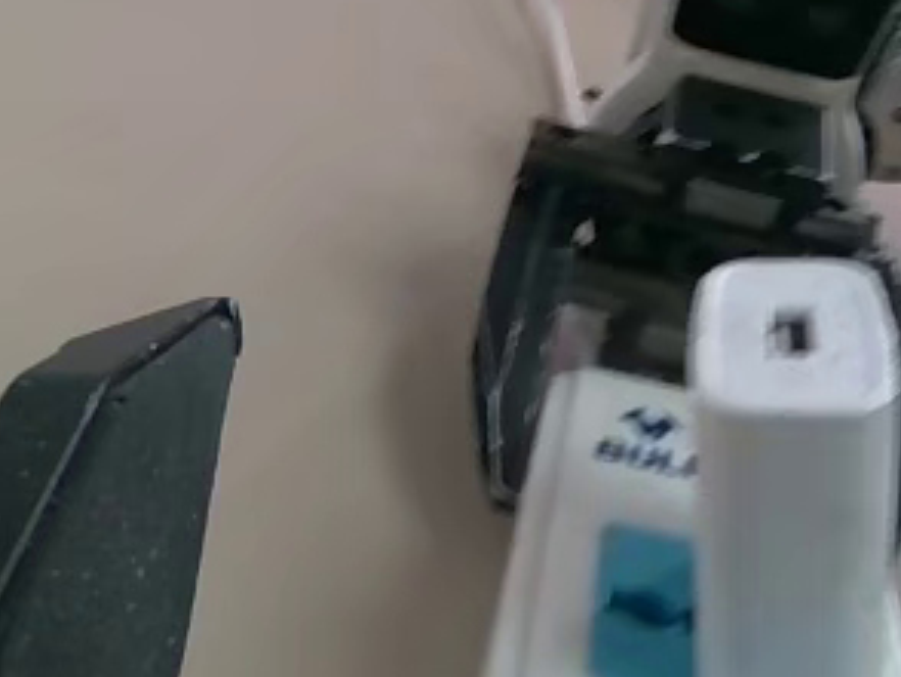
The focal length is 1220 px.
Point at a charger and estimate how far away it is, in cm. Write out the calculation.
Position in the image: (789, 491)
Edges: (697, 496), (896, 496)
Apparent size = 896 - 697 = 199 px
Physical size ≈ 2.4 cm
Depth = focal length * physical size / apparent size = 1220 * 2.4 / 199 = 14.7 cm
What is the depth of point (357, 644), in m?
0.199
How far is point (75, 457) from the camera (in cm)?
7.2
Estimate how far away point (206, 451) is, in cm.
9.5
